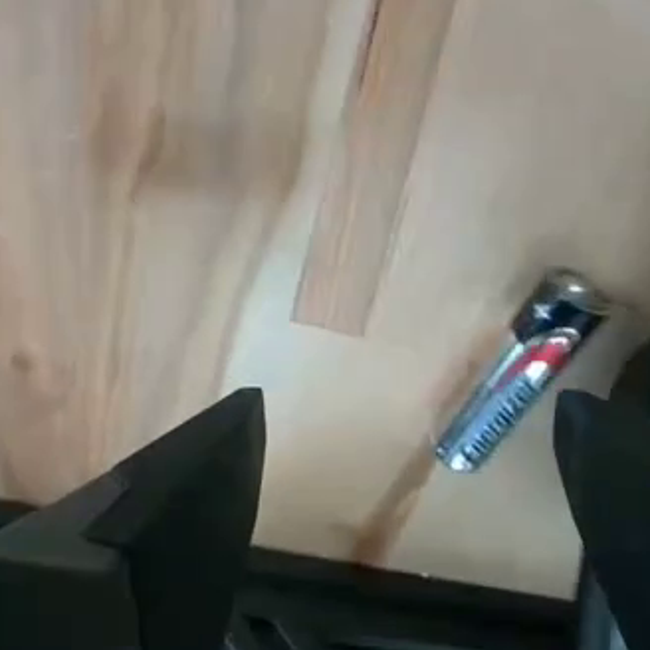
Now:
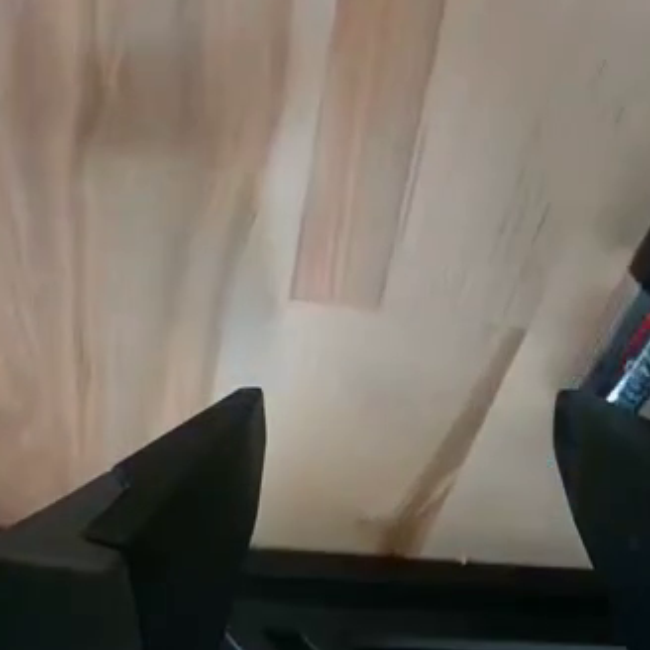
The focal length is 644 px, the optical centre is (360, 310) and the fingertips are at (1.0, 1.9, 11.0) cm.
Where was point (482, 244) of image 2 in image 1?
[451, 291]
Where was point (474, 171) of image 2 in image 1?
[444, 231]
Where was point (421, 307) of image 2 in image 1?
[397, 338]
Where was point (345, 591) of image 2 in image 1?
[318, 591]
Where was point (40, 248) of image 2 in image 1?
[95, 263]
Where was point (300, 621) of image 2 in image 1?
[276, 613]
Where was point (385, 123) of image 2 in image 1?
[376, 190]
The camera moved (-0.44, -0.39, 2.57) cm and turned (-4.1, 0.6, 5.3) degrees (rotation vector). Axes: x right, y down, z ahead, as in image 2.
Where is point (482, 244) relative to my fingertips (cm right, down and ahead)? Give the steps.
Match in image 1: (451, 291)
Lens distortion: small
With the camera's turn undone = (451, 291) rotated by (4.1, -0.6, -5.3) degrees = (440, 237)
Parallax in x = 440 - 482 = -42 px
Pixels from centre = 440 - 360 = 80 px
Depth = (focal length * move right - pixels from centre * move ahead) / parallax = (644 * (-0.44) - 80 * 2.57) / (-42) = (-283.36 - 205.6) / (-42) = -488.96 / (-42) = 11.6 cm
Right of the camera = (x - centre x) * depth / focal length = (482 - 360) * 11.6 / 644 = 2.2 cm
Down from the camera = (y - centre y) * depth / focal length = (244 - 310) * 11.6 / 644 = -1.2 cm
Offset = (right, down, depth) - fingertips = (2.2, -1.2, 11.6) - (1.0, 1.9, 11.0) = (1.2, -3.1, 0.6) cm
Would closing now pinch that exact spot? no
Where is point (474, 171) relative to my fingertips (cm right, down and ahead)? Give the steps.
Match in image 1: (444, 231)
Lens distortion: small
With the camera's turn undone = (444, 231) rotated by (4.1, -0.6, -5.3) degrees = (428, 177)
Parallax in x = 428 - 474 = -46 px
Pixels from centre = 428 - 360 = 68 px
Depth = (focal length * move right - pixels from centre * move ahead) / parallax = (644 * (-0.44) - 68 * 2.57) / (-46) = (-283.36 - 174.76) / (-46) = -458.12 / (-46) = 10.0 cm
Right of the camera = (x - centre x) * depth / focal length = (474 - 360) * 10.0 / 644 = 1.8 cm
Down from the camera = (y - centre y) * depth / focal length = (171 - 310) * 10.0 / 644 = -2.2 cm
Offset = (right, down, depth) - fingertips = (1.8, -2.2, 10.0) - (1.0, 1.9, 11.0) = (0.8, -4.1, -1.0) cm
Would closing now pinch that exact spot? no
